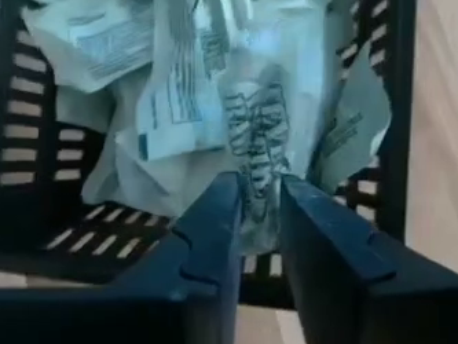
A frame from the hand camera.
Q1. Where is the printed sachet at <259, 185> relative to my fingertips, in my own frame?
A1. Go 0.1 centimetres to the left, 0.0 centimetres up and 0.2 centimetres forward.

